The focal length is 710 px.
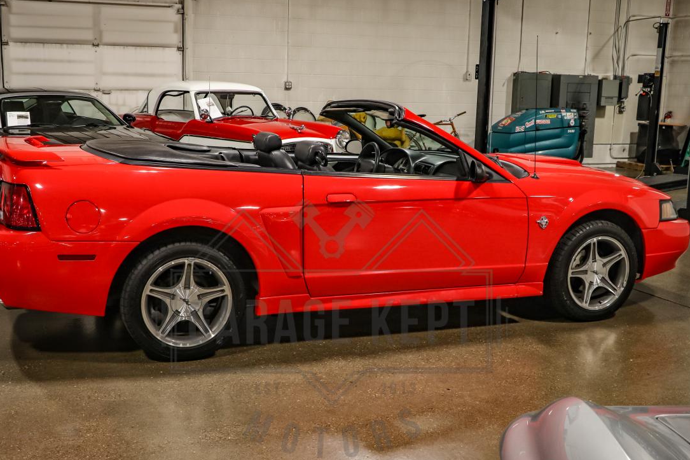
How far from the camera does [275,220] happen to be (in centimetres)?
362

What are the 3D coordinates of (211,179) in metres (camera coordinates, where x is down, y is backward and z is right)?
(-0.25, -3.57, -0.68)

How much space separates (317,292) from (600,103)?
41.1 feet

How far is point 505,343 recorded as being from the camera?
4025mm

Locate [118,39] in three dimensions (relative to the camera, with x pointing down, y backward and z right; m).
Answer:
(-3.26, -12.13, -3.88)

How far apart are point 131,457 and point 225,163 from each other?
1589 mm

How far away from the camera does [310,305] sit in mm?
3773

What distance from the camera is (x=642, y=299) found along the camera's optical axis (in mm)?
4921

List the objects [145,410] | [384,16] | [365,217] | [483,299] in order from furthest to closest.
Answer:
[384,16] → [483,299] → [365,217] → [145,410]

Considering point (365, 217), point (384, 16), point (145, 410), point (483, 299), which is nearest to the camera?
point (145, 410)

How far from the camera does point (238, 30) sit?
499 inches

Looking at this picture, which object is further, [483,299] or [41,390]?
[483,299]

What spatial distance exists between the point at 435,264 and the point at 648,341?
1339 millimetres

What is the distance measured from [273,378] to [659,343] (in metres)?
2.23

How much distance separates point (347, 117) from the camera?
4560mm

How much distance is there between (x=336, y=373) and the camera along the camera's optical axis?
140 inches

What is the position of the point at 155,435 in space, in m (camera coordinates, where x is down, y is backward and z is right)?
(0.84, -2.87, -0.78)

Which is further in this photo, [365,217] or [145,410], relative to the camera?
[365,217]

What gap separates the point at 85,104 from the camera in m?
7.95

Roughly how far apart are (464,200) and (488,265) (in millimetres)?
405

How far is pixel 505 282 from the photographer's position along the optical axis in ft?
13.5

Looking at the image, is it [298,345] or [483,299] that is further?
[483,299]

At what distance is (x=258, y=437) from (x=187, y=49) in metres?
10.6
